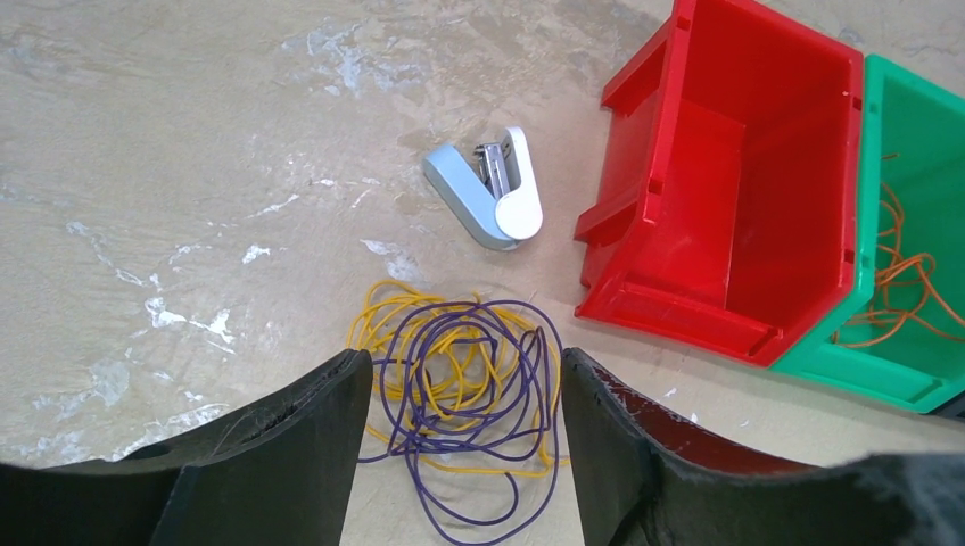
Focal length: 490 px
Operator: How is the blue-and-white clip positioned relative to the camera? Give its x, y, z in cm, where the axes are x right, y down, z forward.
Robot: (0.1, -4.2, 25.4)
